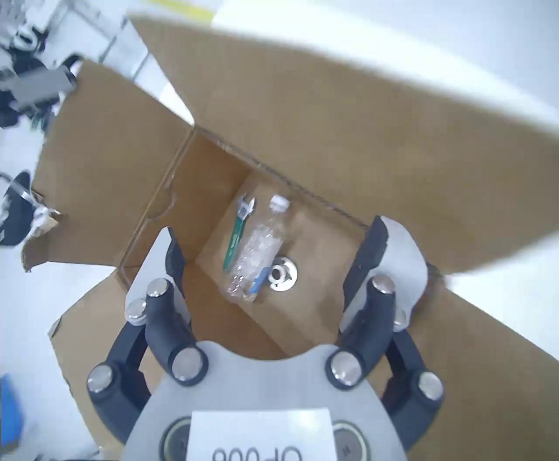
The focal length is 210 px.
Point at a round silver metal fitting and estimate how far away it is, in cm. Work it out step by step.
Position in the image: (281, 273)
Edge pixels: (277, 291), (289, 259)
Span in pixels = √((289 − 277)² + (291 − 259)²) = 34 px
Physical span ≈ 5.8 cm
Distance = focal length × physical span ÷ span in pixels = 210 × 5.8 ÷ 34 = 35.8 cm
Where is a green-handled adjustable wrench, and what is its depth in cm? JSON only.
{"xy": [238, 232], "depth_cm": 39.3}
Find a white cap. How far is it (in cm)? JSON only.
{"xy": [279, 203], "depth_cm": 33.7}
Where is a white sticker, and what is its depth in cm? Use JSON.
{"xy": [260, 432], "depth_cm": 4.5}
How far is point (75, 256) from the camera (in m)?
0.25
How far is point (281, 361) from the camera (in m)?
0.06
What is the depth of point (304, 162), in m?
0.16
